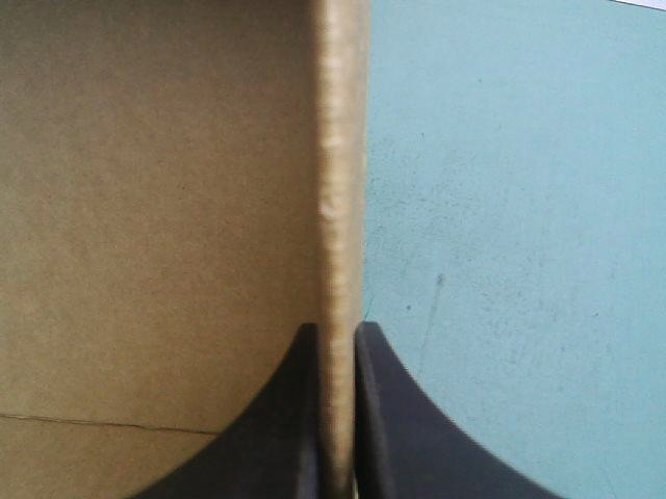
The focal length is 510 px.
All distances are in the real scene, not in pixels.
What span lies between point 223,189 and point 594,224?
405 mm

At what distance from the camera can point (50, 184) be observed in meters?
0.168

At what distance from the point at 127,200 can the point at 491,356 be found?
1.126 feet

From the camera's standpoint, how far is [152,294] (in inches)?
6.83

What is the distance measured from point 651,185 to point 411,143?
22.3 cm

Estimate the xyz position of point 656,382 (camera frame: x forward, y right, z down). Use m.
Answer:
(0.417, 0.261, 0.126)

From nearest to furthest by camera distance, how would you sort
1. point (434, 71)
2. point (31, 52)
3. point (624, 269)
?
point (31, 52)
point (624, 269)
point (434, 71)

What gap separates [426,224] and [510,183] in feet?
0.295

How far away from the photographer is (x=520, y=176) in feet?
1.575

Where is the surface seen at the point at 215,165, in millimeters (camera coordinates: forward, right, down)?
(161, -36, -19)

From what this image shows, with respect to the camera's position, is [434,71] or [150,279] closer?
[150,279]

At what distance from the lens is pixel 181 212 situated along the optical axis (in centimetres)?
16.6

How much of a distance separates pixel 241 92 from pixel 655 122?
48.9 centimetres

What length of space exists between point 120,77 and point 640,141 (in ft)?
1.616

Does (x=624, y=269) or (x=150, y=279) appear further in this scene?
(x=624, y=269)

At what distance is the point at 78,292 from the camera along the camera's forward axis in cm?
17.6

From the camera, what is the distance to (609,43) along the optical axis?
21.02 inches

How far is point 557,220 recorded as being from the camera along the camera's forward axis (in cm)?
46.5

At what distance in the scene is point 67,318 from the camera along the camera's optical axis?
0.179m

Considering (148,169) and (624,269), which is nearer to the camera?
(148,169)

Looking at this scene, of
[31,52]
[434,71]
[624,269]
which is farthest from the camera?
[434,71]

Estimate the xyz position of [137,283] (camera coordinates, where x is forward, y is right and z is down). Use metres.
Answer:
(0.173, -0.065, 0.019)

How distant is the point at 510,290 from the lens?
44.2cm
